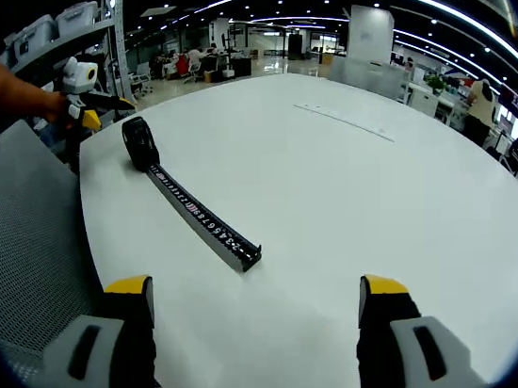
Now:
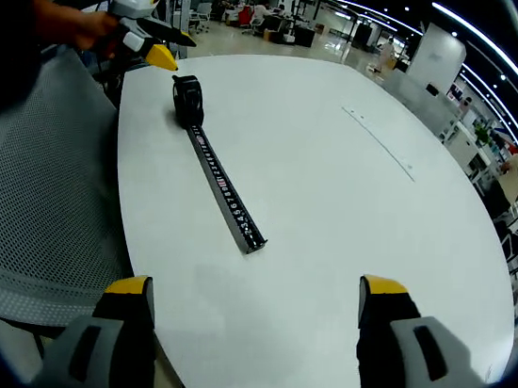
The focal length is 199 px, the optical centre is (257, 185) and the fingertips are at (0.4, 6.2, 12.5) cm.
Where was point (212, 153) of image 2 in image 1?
[175, 183]
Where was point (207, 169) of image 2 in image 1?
[173, 199]
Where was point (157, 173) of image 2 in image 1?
[124, 219]
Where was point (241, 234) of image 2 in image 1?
[229, 251]
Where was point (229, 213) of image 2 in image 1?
[208, 234]
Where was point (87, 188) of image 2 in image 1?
[64, 257]
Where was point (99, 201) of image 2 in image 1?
[78, 266]
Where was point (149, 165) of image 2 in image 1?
[115, 212]
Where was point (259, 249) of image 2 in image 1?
[256, 262]
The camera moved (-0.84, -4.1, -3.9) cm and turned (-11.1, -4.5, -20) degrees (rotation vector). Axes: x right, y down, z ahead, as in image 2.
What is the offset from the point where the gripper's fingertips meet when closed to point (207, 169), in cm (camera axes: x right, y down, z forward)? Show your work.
Same point in image 1: (173, 199)
Lens distortion: small
With the camera's turn undone = (173, 199) rotated by (11.1, 4.5, 20) degrees = (196, 134)
Disparity in y = 134 − 169 = -35 px
Pixels from centre = 134 − 185 = -51 px
Depth = (focal length × move down − pixels from centre × move ahead) ÷ disparity = (199 × (-4.1) − (-51) × (-3.9)) ÷ (-35) = (-815.9 − 198.9) ÷ (-35) = -1014.8 ÷ (-35) = 29.0 cm
Right of the camera ≈ -7.4 cm
Down from the camera ≈ -2.5 cm
Offset = (right, down, depth) − fingertips = (-7.4, -2.5, 29.0) − (0.4, 6.2, 12.5) = (-7.8, -8.7, 16.5) cm
Between the fingers? no
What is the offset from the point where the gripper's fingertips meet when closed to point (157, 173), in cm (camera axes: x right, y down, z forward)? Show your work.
Same point in image 1: (124, 219)
Lens distortion: large, but it has little effect on this depth
With the camera's turn undone = (124, 219) rotated by (11.1, 4.5, 20) degrees = (148, 137)
Disparity in y = 137 − 173 = -36 px
Pixels from centre = 137 − 185 = -48 px
Depth = (focal length × move down − pixels from centre × move ahead) ÷ disparity = (199 × (-4.1) − (-48) × (-3.9)) ÷ (-36) = (-815.9 − 187.2) ÷ (-36) = -1003.1 ÷ (-36) = 27.9 cm
Right of the camera ≈ -15.3 cm
Down from the camera ≈ -1.9 cm
Offset = (right, down, depth) − fingertips = (-15.3, -1.9, 27.9) − (0.4, 6.2, 12.5) = (-15.7, -8.1, 15.4) cm
Between the fingers? no
